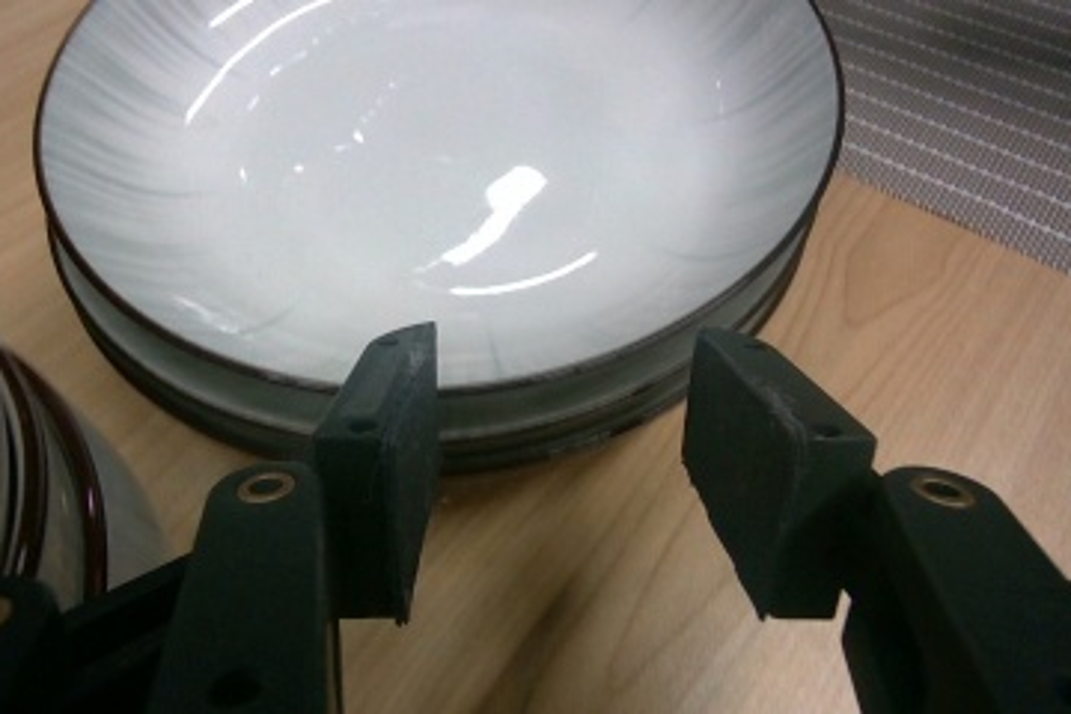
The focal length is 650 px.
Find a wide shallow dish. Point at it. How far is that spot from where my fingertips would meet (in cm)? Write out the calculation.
Where the fingertips would meet: at (560, 401), depth ≈ 11.4 cm
Wide shallow dish: at (525, 171), depth ≈ 17.9 cm
Ahead = object depth − fingertip depth = 17.9 − 11.4 = 6.5 cm
Right of the fingertips ≈ -0.4 cm
Down from the fingertips ≈ -5.9 cm
Distance = √(ahead² + right² + down²) = √(6.5² + (-0.4)² + (-5.9)²) = 8.8 cm
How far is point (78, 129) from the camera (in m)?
0.15
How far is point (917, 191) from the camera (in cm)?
19.0
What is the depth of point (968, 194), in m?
0.19
